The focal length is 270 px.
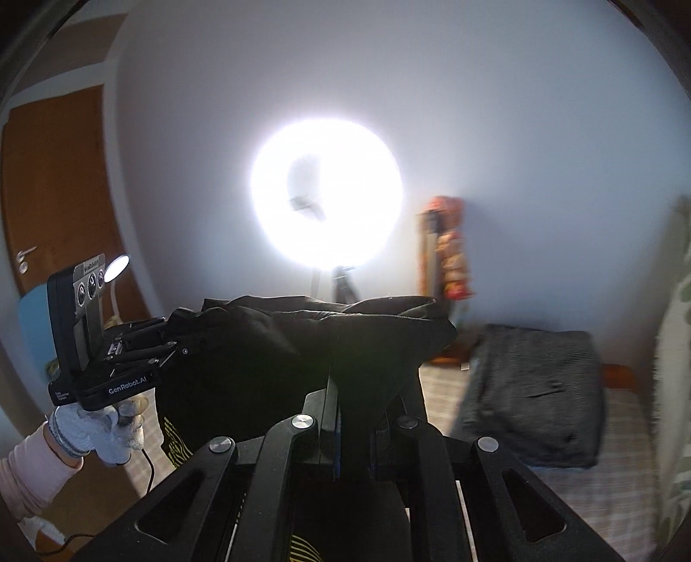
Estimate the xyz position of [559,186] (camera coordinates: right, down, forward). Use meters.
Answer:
(0.344, -0.179, 0.308)

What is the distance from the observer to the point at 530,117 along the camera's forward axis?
0.268 m

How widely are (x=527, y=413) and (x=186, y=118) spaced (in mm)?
963

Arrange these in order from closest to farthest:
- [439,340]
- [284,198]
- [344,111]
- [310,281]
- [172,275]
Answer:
1. [439,340]
2. [344,111]
3. [284,198]
4. [310,281]
5. [172,275]

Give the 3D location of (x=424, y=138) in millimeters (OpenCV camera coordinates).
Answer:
(123, -256, 366)

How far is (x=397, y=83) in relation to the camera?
31.9 cm

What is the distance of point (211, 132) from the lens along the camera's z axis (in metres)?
0.505

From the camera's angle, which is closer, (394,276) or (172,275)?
(394,276)

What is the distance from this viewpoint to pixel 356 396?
0.089 meters

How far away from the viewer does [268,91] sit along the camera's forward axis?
0.394 metres

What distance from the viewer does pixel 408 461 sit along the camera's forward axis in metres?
0.064

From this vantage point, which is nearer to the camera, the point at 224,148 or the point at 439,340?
the point at 439,340

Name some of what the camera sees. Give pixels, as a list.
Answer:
- ring light (326,195)

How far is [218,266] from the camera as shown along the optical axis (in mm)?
768

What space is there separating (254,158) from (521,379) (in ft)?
2.105

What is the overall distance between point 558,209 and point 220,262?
0.863 metres

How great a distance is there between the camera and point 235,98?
1.403 feet

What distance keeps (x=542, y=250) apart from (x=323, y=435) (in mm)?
485
